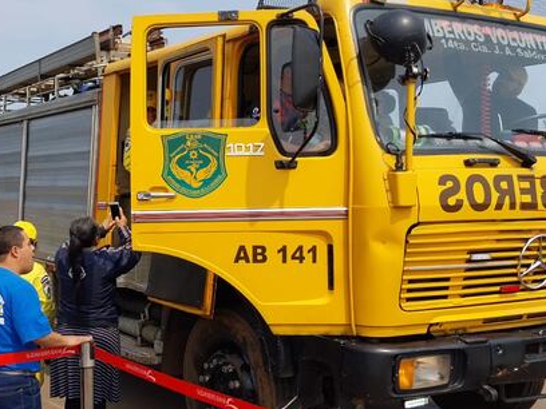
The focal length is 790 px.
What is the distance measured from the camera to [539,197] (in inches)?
180

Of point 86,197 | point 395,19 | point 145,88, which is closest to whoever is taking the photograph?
point 395,19

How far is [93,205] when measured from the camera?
639 cm

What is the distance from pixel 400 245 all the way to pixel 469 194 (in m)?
0.48

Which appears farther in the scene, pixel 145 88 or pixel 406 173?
pixel 145 88

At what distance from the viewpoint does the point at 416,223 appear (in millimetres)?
4226

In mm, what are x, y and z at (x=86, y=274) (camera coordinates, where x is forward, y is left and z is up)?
(5284, 1274, -482)

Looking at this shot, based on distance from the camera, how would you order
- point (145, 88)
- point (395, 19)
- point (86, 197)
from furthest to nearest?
point (86, 197)
point (145, 88)
point (395, 19)

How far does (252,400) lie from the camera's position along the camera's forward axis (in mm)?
4892

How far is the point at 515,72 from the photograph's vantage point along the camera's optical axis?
5.14m

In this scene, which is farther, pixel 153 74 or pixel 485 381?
pixel 153 74

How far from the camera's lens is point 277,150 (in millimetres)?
4567

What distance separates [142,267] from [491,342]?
97.9 inches

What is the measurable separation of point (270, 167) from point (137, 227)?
103cm

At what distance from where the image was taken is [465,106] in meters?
4.85

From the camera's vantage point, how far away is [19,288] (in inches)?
148

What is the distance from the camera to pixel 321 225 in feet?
14.6

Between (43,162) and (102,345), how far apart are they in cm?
271

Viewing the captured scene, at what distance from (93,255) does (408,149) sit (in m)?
2.27

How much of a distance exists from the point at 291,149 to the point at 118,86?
7.19ft

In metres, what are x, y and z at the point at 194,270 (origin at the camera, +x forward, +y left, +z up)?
(5.03, 0.50, -0.43)

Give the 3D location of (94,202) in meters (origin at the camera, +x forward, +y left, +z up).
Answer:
(6.37, 1.47, 0.02)
